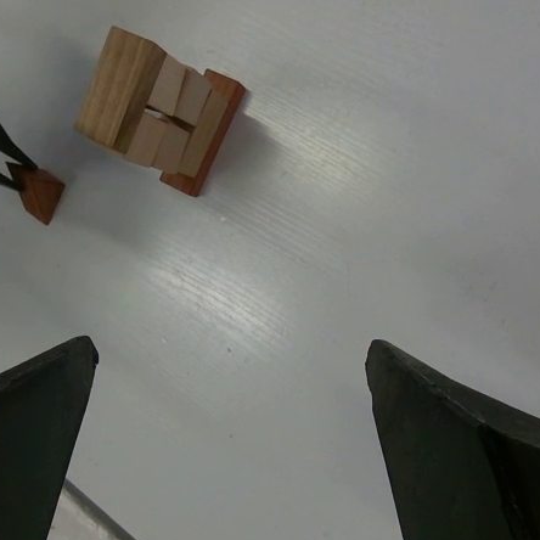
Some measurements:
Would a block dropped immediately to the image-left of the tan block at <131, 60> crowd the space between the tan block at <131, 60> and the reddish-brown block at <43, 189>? Yes
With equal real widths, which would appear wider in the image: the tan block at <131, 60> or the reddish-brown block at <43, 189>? The tan block
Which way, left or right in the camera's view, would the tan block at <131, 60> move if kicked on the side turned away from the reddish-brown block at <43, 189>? Left
